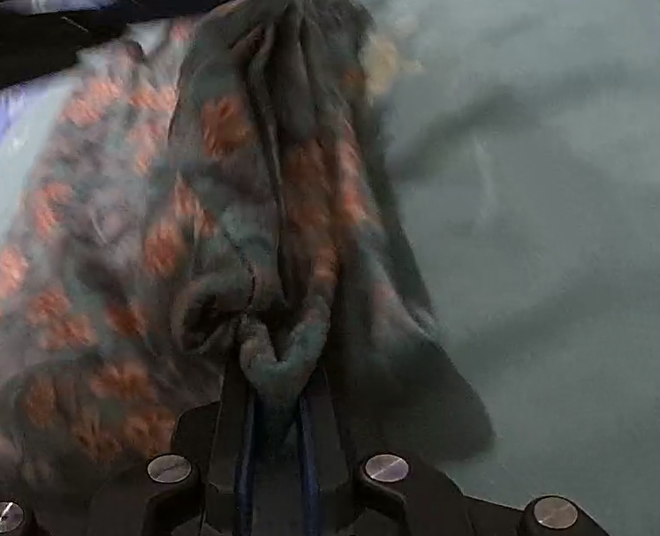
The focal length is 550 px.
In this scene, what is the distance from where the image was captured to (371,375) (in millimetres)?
130

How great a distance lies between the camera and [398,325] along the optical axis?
12.9 cm

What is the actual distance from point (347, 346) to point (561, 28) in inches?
5.93

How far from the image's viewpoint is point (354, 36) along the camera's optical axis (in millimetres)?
246

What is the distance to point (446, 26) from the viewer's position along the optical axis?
0.221 meters

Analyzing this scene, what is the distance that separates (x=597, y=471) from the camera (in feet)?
0.360

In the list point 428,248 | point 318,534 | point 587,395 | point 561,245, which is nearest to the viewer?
point 318,534

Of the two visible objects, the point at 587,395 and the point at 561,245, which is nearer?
the point at 587,395

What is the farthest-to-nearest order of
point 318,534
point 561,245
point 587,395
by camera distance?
point 561,245 > point 587,395 > point 318,534

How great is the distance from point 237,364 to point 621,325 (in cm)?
9.5

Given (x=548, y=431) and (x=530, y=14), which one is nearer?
(x=548, y=431)

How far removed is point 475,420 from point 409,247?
0.062 m

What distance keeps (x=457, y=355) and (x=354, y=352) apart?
3.3 cm

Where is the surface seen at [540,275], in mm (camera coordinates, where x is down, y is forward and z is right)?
(3, 145, 59)

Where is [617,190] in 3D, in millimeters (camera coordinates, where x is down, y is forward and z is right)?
(-21, 143, 85)

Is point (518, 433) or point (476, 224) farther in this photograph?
point (476, 224)

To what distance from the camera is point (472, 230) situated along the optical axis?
0.165m

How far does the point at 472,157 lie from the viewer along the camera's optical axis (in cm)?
17.8

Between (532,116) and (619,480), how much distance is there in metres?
0.120

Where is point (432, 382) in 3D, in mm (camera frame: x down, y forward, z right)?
(31, 146, 28)

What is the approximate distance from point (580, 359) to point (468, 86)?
0.115 m

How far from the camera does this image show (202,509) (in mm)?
78

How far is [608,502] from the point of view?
0.104 m
